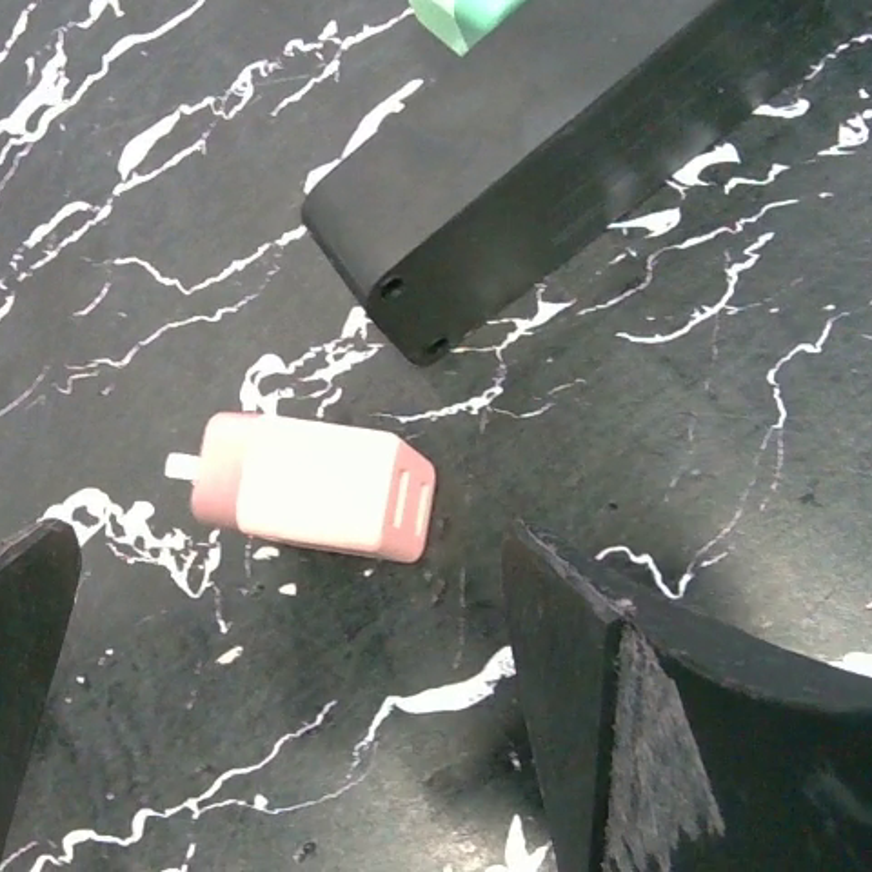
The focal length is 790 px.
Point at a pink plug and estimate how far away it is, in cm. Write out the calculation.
Location: (320, 485)
Edges: (290, 543), (309, 421)
Apparent size = sqrt((309 - 290)^2 + (543 - 421)^2) = 123 px
Physical size: about 2.6 cm
Depth = focal length * physical size / apparent size = 790 * 2.6 / 123 = 16.7 cm
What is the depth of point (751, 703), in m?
0.062
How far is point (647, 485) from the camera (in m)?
0.179
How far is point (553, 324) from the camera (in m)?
0.196
